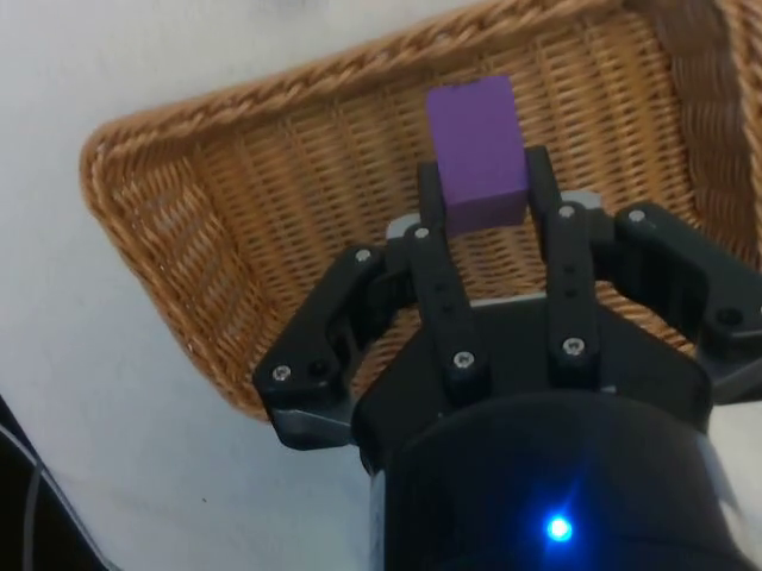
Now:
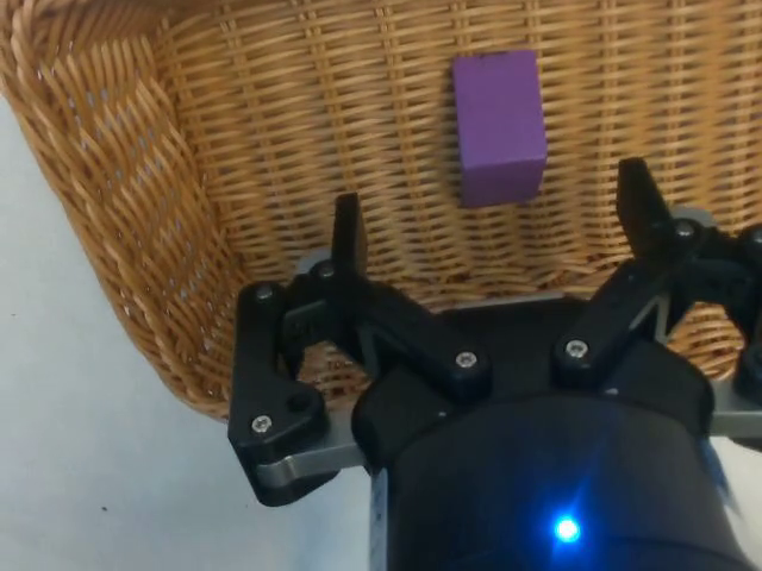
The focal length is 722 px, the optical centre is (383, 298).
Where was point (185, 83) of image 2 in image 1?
[217, 185]
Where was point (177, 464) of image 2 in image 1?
[254, 461]
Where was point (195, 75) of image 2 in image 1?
[222, 179]
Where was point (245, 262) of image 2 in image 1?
[276, 303]
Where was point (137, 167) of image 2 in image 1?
[188, 247]
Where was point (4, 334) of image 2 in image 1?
[119, 368]
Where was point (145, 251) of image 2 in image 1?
[198, 304]
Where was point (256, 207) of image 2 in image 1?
[277, 264]
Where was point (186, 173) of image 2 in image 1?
[224, 245]
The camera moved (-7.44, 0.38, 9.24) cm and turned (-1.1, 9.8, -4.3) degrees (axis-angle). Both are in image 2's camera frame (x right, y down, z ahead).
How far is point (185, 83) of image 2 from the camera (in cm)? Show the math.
Same point in image 1: (217, 185)
Lens distortion: small
With the camera's turn undone = (217, 185) rotated by (1.1, -9.8, 4.3) degrees = (90, 146)
Shift in x = 90 − 185 = -95 px
Pixels from centre = 90 − 383 = -293 px
Depth = (focal length × move right − pixels from centre × move ahead) / shift = (722 × (-7.44) − (-293) × 9.24) / (-95) = (-5371.68 − (-2707.32)) / (-95) = -2664.36 / (-95) = 28.0 cm
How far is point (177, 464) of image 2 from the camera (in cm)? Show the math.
Same point in image 1: (254, 461)
Lens distortion: small
With the camera's turn undone = (254, 461) rotated by (1.1, -9.8, 4.3) degrees = (110, 439)
Shift in x = 110 − 177 = -67 px
Pixels from centre = 110 − 383 = -273 px
Depth = (focal length × move right − pixels from centre × move ahead) / shift = (722 × (-7.44) − (-273) × 9.24) / (-67) = (-5371.68 − (-2522.52)) / (-67) = -2849.16 / (-67) = 42.5 cm
